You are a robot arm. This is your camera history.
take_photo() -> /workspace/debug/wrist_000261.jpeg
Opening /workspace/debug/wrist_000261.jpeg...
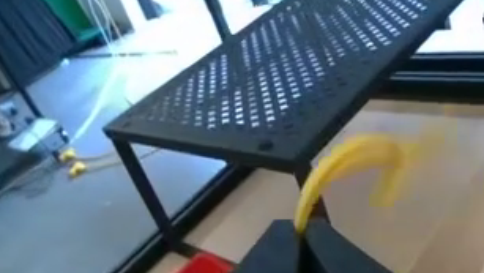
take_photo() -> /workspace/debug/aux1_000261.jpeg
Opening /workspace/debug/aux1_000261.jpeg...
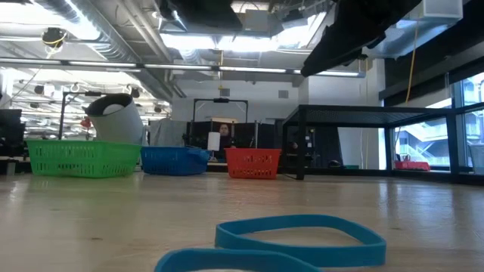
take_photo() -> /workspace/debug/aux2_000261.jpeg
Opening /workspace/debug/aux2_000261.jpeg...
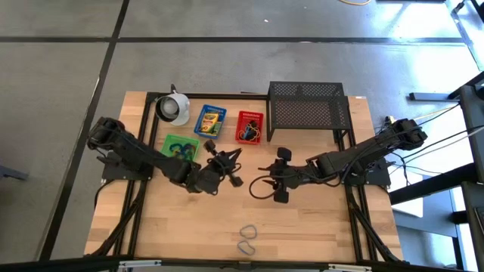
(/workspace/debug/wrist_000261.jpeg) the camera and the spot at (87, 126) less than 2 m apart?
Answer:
No.
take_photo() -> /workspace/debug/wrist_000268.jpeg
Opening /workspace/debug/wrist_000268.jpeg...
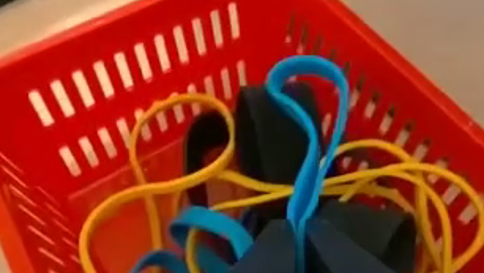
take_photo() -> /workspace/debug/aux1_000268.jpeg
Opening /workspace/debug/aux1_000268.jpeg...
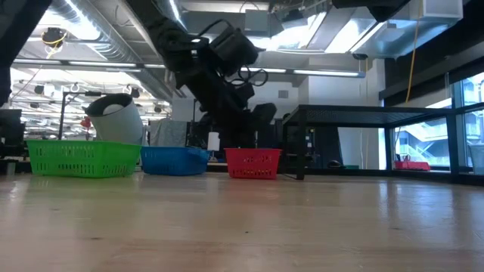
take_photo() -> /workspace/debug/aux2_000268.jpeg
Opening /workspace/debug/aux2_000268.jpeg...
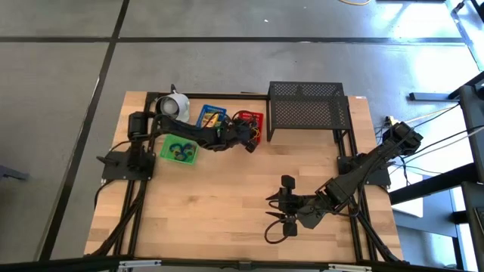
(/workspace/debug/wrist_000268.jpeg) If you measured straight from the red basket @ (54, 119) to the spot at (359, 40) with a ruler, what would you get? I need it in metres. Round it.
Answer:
0.1 m.
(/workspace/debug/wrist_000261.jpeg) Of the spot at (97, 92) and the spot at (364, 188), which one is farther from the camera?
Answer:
The spot at (97, 92).
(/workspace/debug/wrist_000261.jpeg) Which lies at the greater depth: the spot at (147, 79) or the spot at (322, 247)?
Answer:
The spot at (147, 79).
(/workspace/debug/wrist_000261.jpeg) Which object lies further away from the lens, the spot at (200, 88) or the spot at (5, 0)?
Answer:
The spot at (5, 0).
